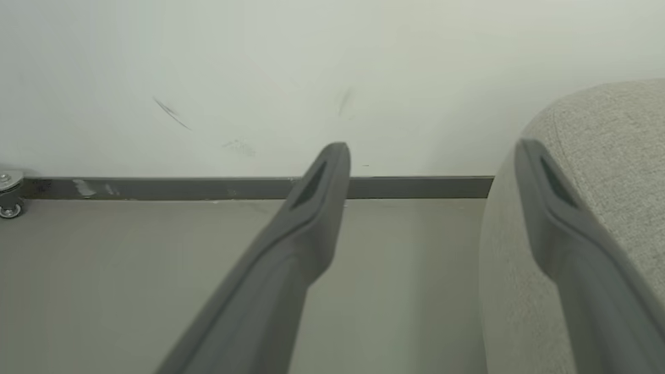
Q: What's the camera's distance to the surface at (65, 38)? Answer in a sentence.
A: From the viewpoint of this photo, the surface at (65, 38) is 674 mm away.
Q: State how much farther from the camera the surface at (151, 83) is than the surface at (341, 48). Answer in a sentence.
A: The range offset of the surface at (151, 83) beyond the surface at (341, 48) is 98 mm.
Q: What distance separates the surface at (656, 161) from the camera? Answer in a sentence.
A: Along the camera's viewing axis, the surface at (656, 161) is 223 mm out.
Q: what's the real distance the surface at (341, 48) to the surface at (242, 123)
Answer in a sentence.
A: The vector from the surface at (341, 48) to the surface at (242, 123) has a length of 219 mm.
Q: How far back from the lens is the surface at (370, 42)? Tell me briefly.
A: The surface at (370, 42) sits 586 mm from the camera.
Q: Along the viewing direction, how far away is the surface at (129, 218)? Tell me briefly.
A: The depth at the surface at (129, 218) is 826 mm.
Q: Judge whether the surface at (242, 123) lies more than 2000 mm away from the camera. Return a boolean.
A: false
